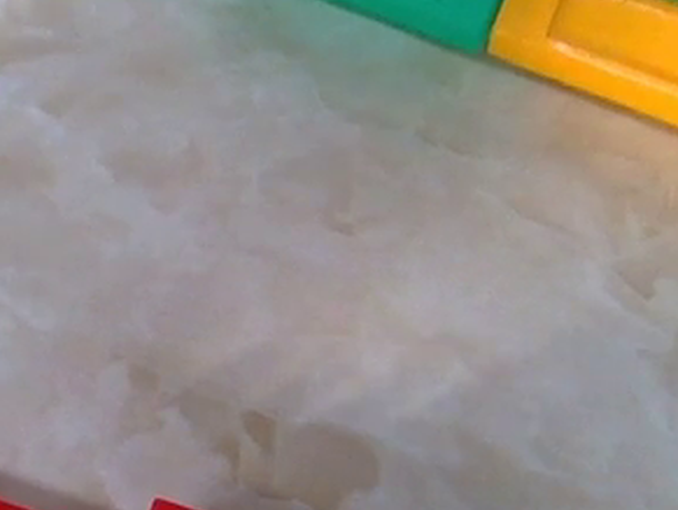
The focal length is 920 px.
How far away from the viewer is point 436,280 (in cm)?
27.4

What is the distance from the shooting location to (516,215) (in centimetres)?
28.7

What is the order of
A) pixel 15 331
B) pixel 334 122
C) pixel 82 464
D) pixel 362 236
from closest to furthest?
pixel 82 464
pixel 15 331
pixel 362 236
pixel 334 122

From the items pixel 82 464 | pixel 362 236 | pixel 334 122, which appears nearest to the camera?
pixel 82 464

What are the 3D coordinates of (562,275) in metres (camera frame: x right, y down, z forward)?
(0.064, 0.007, 0.276)

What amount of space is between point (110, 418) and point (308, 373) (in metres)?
0.057

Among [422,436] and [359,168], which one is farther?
[359,168]

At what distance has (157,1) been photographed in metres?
0.339

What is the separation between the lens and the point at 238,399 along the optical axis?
25.2cm

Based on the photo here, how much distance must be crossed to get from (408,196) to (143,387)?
0.101 m

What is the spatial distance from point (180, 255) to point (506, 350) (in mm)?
100

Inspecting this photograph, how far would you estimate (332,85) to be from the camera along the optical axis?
316 mm

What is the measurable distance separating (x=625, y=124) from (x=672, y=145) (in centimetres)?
1.5

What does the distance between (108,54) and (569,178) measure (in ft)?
0.530

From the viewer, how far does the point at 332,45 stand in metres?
0.326

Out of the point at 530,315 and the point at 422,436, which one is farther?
the point at 530,315

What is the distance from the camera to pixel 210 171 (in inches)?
11.64

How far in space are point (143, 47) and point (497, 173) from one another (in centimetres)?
13.1

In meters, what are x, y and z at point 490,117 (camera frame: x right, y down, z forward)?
(0.048, -0.044, 0.308)

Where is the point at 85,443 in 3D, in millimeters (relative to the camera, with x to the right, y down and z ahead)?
(-70, 52, 244)

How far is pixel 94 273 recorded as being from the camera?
0.274m

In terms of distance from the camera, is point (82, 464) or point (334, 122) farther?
point (334, 122)

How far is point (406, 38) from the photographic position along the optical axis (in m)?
0.328
